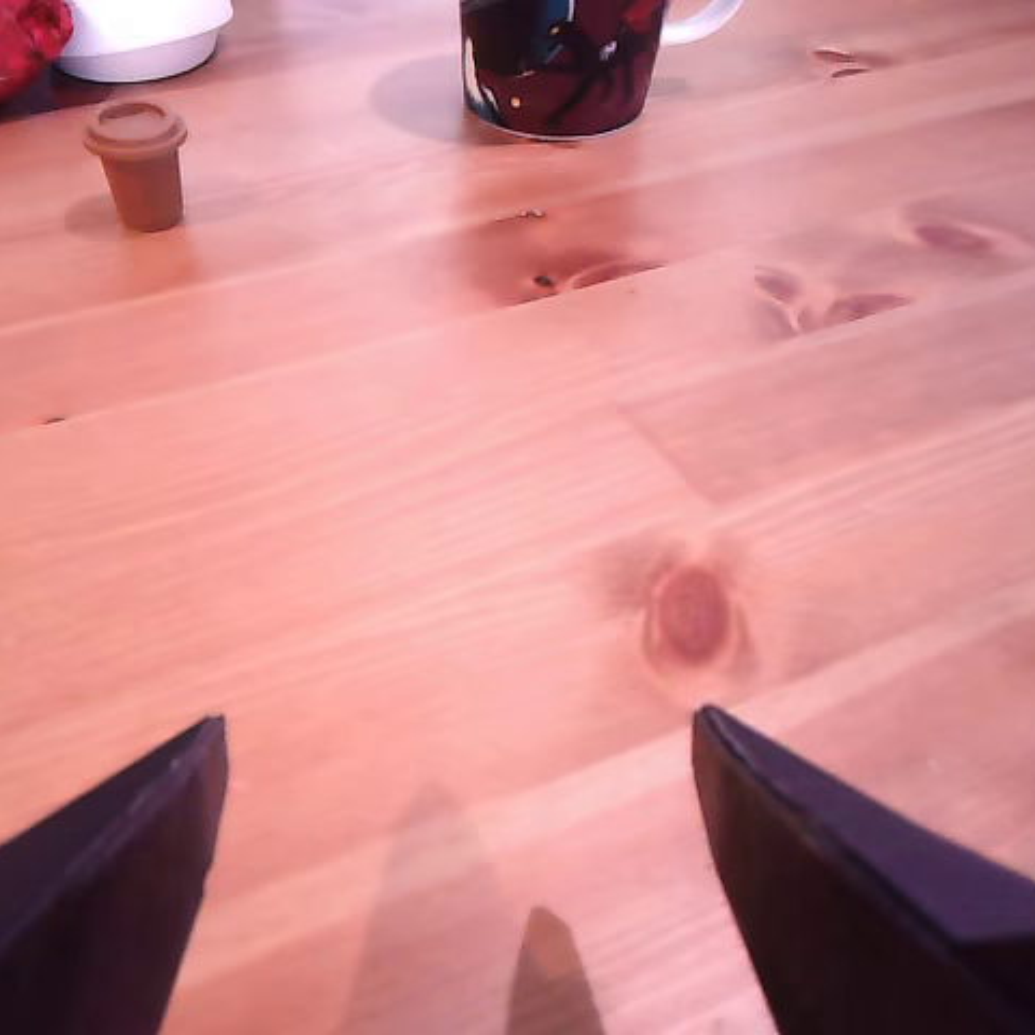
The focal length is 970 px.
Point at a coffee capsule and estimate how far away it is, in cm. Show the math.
Pixel: (141, 164)
Endpoints: (135, 102), (135, 229)
Size in the image = 229 - 102 = 127 px
Physical size ≈ 3.7 cm
Distance = focal length * physical size / size in the image = 970 * 3.7 / 127 = 28.3 cm
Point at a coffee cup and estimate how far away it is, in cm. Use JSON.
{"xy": [559, 65], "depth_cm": 33.3}
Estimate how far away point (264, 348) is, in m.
0.27
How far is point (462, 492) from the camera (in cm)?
22.7
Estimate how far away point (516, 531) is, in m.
0.22
